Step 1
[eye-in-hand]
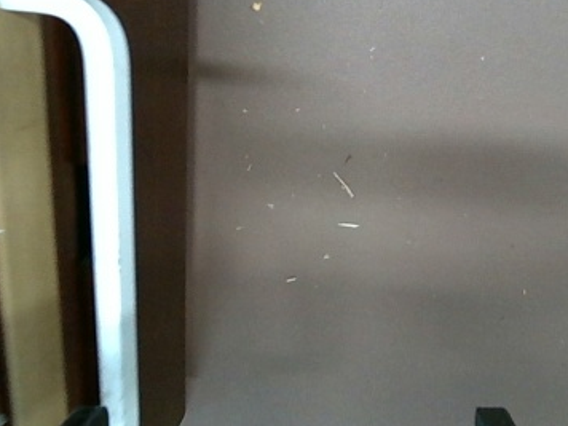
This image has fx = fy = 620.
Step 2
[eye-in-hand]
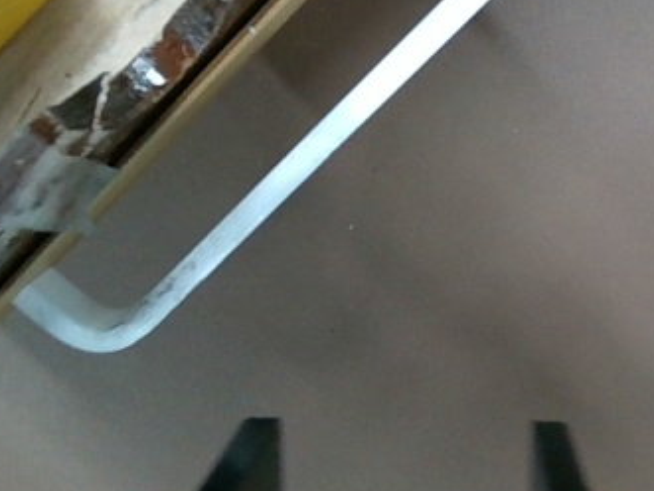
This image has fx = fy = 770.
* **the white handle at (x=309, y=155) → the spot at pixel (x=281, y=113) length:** 15.6 cm.
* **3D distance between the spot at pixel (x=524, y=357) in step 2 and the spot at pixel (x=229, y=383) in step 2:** 14.1 cm.
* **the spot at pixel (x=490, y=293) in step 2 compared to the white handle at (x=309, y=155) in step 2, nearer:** The white handle at (x=309, y=155) in step 2.
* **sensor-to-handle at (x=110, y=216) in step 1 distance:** 18.7 cm.
